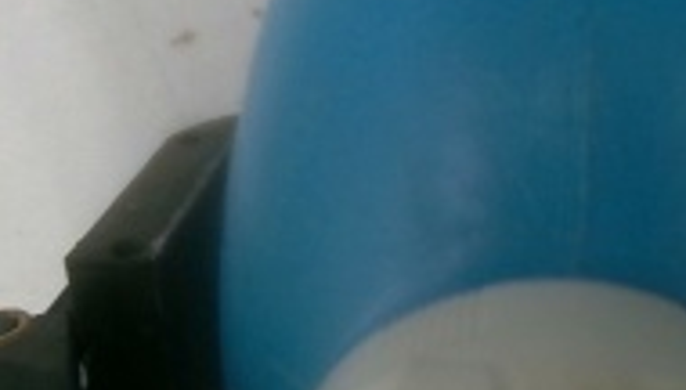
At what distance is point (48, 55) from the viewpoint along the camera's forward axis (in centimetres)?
23.6

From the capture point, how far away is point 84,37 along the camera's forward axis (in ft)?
0.76

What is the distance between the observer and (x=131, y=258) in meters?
0.08

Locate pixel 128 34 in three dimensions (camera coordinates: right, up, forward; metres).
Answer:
(-0.061, 0.046, 0.229)

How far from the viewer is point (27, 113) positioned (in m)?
0.24

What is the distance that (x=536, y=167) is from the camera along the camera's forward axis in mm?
63

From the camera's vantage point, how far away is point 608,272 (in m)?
0.06

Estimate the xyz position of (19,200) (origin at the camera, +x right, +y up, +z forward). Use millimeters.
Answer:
(-100, -1, 255)

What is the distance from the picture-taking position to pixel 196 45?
0.740ft

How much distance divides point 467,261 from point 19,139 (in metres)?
0.21

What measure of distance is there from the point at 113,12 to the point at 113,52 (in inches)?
0.46

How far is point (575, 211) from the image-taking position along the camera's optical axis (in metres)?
0.06

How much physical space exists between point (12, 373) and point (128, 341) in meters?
0.01

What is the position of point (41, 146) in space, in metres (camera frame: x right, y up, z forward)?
(-0.091, 0.015, 0.247)

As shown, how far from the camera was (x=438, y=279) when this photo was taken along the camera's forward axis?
0.06 m
